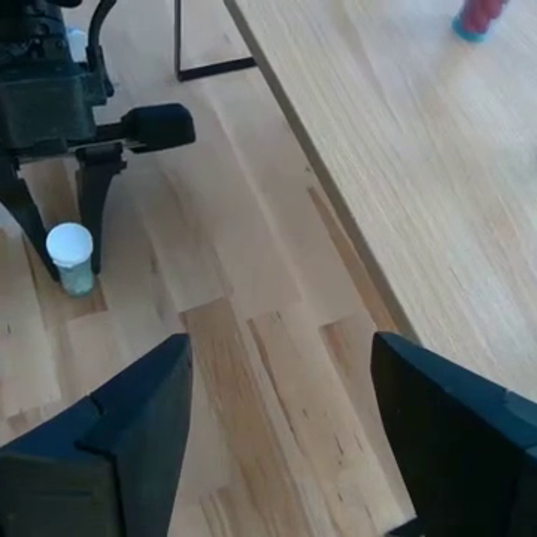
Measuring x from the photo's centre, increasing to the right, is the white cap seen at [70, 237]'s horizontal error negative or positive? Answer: Negative
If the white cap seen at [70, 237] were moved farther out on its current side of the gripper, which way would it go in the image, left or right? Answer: Left
